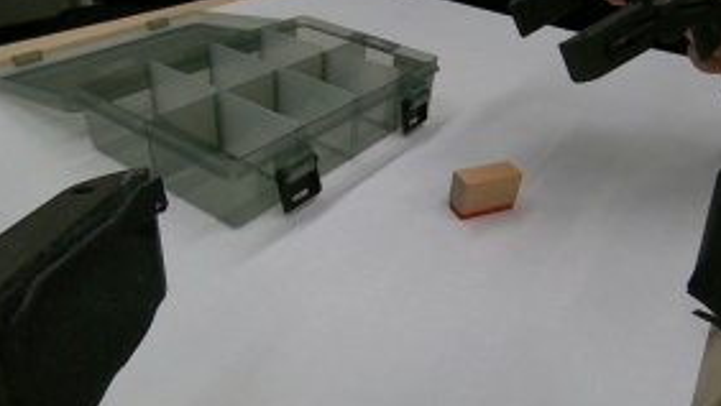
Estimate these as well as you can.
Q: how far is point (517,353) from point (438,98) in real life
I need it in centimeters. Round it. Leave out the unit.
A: 25
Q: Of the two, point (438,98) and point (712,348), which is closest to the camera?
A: point (712,348)
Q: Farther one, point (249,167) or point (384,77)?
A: point (384,77)
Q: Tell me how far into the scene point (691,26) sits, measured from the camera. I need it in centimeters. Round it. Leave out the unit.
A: 24
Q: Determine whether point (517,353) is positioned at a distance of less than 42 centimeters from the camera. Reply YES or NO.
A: YES
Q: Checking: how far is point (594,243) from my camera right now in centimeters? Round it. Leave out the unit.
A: 29
